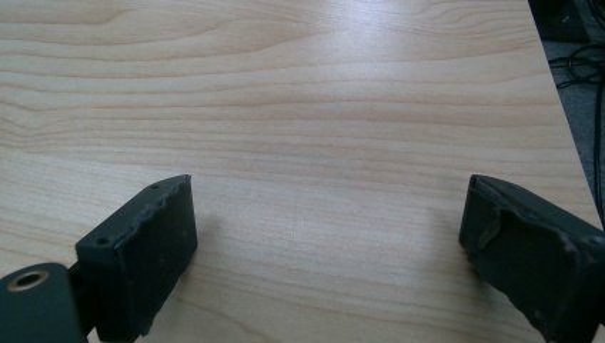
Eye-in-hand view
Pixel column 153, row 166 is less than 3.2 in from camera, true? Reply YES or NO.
NO
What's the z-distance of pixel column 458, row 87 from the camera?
128 mm
